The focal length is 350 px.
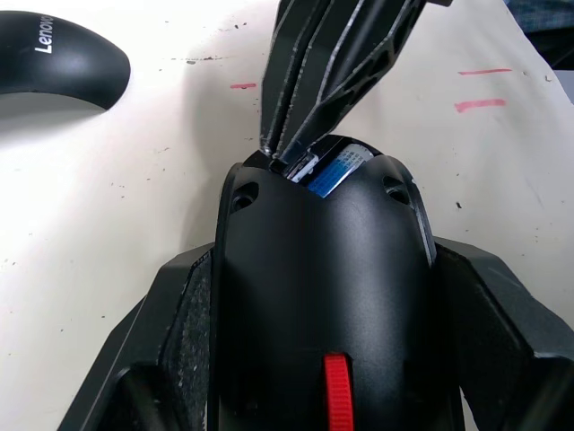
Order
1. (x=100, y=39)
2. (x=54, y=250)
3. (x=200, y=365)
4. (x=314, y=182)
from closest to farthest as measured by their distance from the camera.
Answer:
1. (x=200, y=365)
2. (x=314, y=182)
3. (x=54, y=250)
4. (x=100, y=39)

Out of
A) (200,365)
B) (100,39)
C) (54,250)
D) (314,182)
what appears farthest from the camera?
(100,39)

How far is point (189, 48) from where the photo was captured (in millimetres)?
170

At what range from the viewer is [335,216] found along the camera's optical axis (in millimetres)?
86

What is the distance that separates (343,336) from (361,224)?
27mm

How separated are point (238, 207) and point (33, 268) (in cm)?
7.5

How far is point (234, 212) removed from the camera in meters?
0.093

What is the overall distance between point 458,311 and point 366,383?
0.084 feet

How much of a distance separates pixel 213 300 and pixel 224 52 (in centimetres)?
13.1

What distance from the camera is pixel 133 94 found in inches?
6.11

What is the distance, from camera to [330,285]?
79 millimetres

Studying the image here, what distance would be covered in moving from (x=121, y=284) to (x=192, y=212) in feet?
0.105

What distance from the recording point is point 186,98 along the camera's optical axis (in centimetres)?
15.2

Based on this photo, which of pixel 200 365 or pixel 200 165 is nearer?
pixel 200 365

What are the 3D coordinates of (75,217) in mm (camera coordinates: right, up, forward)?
(-75, 1, 123)

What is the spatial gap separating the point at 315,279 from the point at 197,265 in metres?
0.026

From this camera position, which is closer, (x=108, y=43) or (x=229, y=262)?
(x=229, y=262)

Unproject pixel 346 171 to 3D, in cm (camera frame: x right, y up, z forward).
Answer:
(1.5, 1.3, 9.2)

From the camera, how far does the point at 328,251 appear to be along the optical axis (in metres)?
0.082

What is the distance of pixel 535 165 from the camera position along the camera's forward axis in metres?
0.127

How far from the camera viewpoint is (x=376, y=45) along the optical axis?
3.10 inches

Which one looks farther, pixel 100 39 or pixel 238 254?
pixel 100 39

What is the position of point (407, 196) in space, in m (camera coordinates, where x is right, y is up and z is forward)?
(0.032, 0.007, 0.095)
